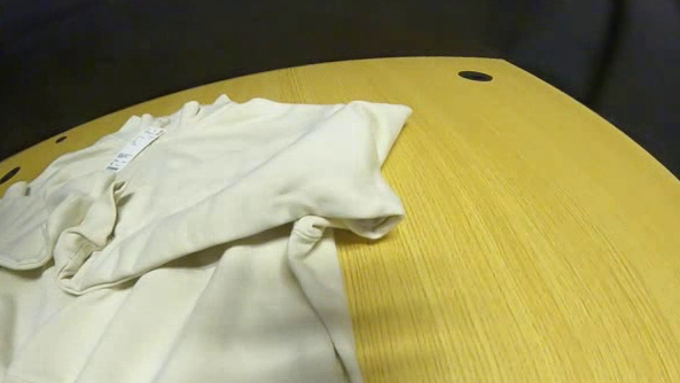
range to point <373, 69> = 605 mm
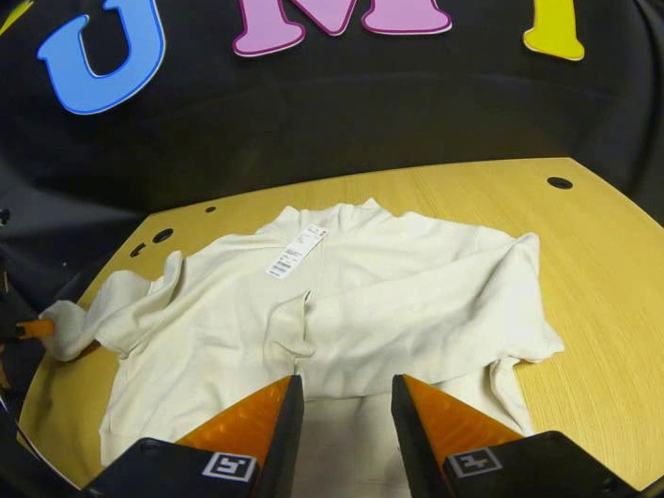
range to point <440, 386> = 219 mm
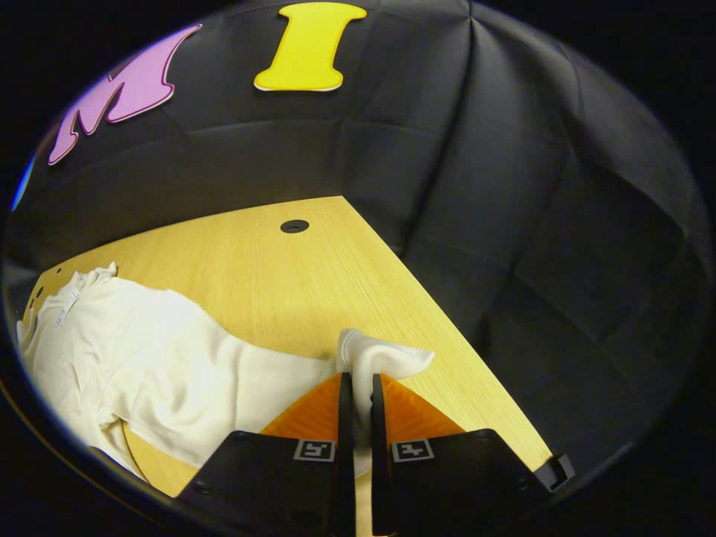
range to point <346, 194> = 576 mm
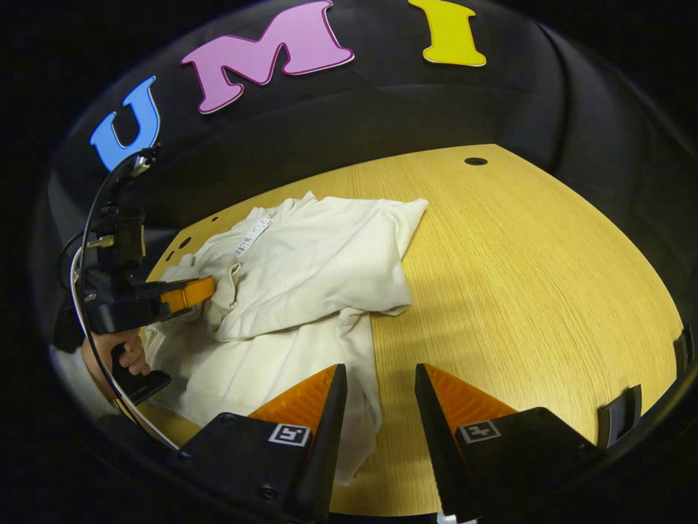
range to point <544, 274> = 196 mm
